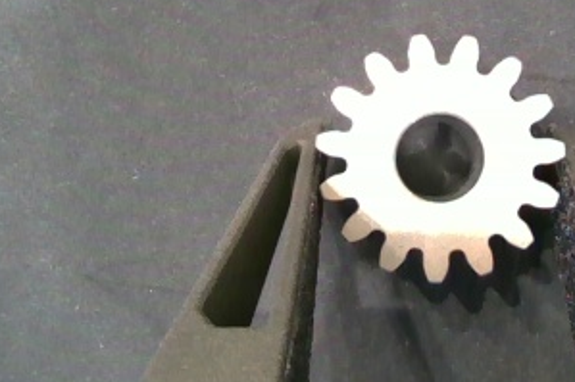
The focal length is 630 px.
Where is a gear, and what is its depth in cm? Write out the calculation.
Location: (439, 217)
Edges: (346, 168), (560, 142)
Apparent size = √((560 - 346)² + (168 - 142)²) = 216 px
True size ≈ 3.9 cm
Depth = focal length · true size / apparent size = 630 · 3.9 / 216 = 11.4 cm
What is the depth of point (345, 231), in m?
0.111
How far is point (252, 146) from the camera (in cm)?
13.3
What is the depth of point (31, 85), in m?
0.136
